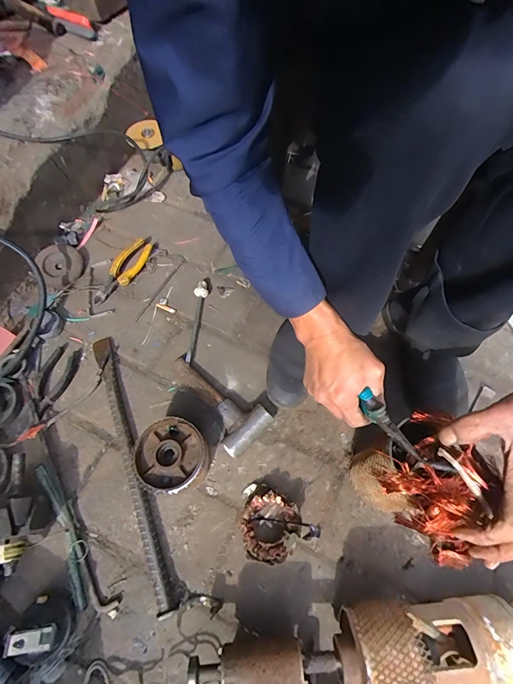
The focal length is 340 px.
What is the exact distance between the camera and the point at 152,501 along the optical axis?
529mm

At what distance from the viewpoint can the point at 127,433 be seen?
22.32 inches

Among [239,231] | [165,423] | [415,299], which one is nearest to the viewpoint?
[239,231]

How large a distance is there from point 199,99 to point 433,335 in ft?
1.195

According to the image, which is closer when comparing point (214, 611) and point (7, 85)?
point (214, 611)

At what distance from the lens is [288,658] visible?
1.300ft

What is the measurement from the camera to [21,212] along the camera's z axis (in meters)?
0.655

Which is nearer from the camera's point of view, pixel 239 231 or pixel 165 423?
pixel 239 231

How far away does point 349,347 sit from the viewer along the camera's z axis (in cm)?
41.0

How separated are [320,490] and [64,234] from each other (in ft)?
2.362

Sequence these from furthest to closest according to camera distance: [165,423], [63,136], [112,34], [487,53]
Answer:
[112,34]
[63,136]
[165,423]
[487,53]

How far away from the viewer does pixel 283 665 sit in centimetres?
39.2

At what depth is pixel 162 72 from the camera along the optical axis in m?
0.280

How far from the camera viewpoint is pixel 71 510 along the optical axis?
0.537 meters

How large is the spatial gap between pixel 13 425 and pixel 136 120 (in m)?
0.700

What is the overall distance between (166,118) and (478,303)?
0.347m

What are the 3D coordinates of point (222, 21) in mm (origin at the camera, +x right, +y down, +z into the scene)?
(-23, -212, 228)

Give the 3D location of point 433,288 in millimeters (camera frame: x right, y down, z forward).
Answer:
(215, -65, 418)

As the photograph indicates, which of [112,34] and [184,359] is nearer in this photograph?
[184,359]

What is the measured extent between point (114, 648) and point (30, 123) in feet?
2.943

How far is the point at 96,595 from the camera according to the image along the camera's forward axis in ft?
1.596

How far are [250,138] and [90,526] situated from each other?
572 millimetres

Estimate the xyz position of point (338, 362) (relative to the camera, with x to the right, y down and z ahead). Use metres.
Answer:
(0.097, 0.025, 0.409)
